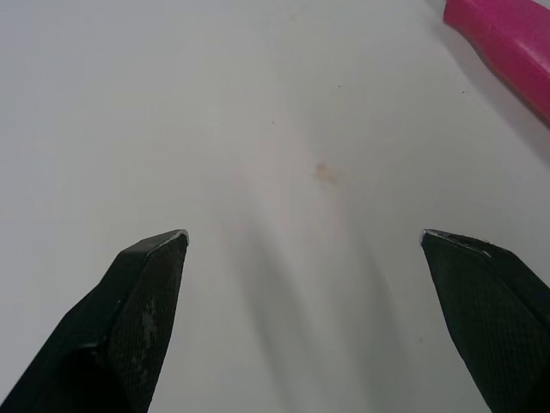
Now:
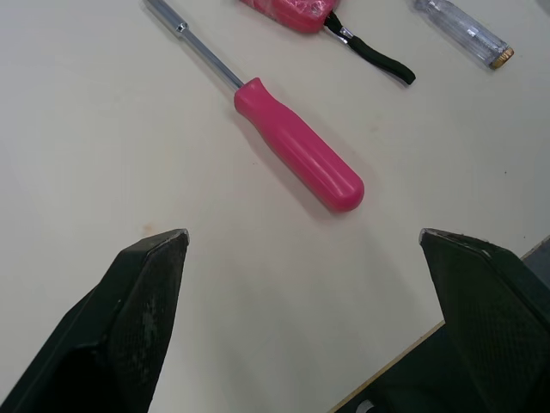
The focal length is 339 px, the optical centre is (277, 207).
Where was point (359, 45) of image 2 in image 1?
out of view
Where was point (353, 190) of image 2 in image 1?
out of view
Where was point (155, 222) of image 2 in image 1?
[335, 157]
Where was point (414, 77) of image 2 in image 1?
out of view
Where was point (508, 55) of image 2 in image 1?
out of view
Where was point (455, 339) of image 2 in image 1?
on the gripper
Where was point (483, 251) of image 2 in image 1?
on the gripper
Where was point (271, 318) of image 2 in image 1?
hidden
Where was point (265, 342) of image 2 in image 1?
hidden
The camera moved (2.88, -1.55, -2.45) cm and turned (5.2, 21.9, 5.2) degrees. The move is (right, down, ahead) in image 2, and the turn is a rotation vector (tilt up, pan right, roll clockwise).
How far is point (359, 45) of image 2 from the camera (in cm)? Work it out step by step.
In image 1: out of view, so can't triangulate
Estimated depth ~ 20.9 cm
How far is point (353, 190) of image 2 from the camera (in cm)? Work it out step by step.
In image 1: out of view, so can't triangulate
Estimated depth ~ 16.9 cm
